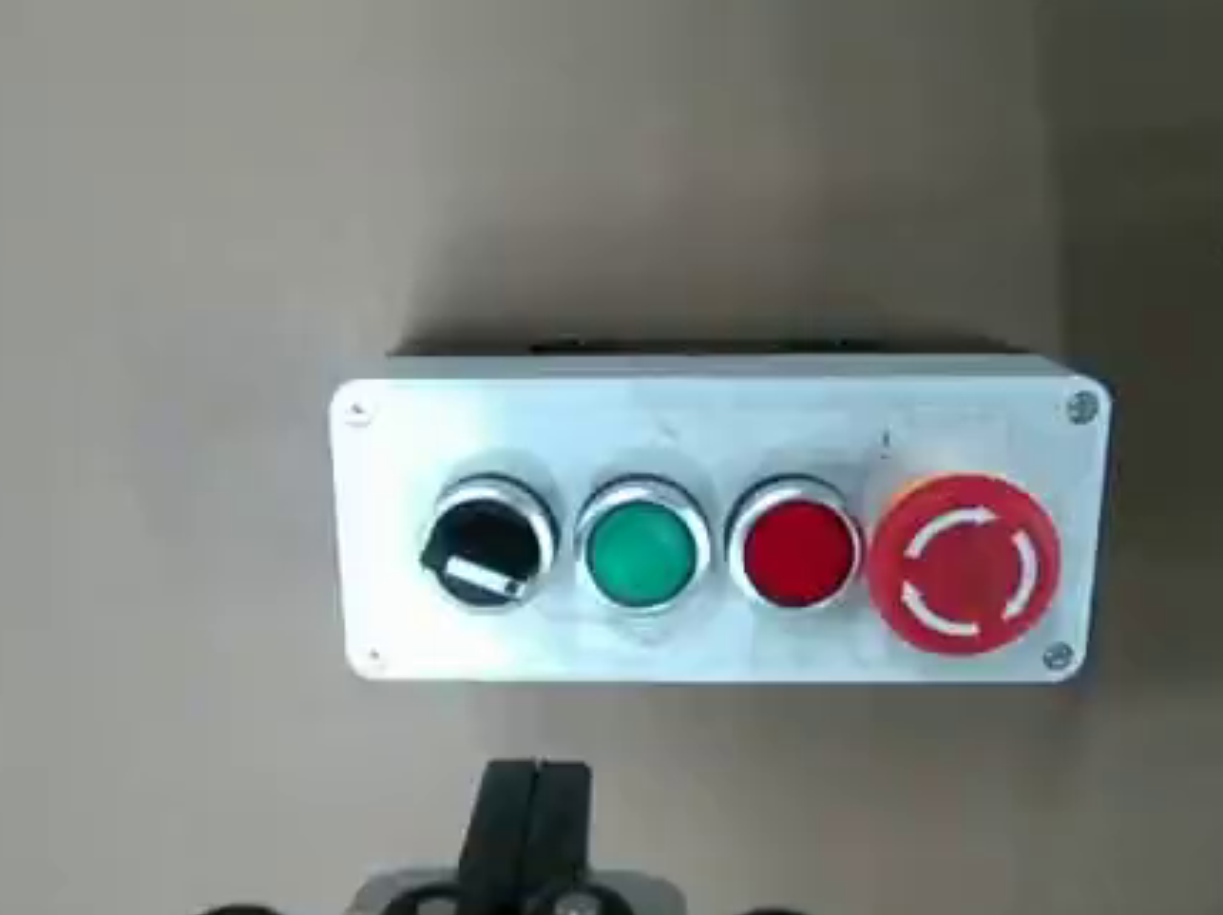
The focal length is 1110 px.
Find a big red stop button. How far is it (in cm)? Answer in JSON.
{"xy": [967, 545], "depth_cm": 22.4}
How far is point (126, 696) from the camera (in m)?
0.332
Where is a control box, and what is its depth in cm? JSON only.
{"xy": [788, 517], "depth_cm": 23.3}
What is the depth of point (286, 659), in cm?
32.7
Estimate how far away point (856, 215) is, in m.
0.293
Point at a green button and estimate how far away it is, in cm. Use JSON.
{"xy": [642, 548], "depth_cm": 23.6}
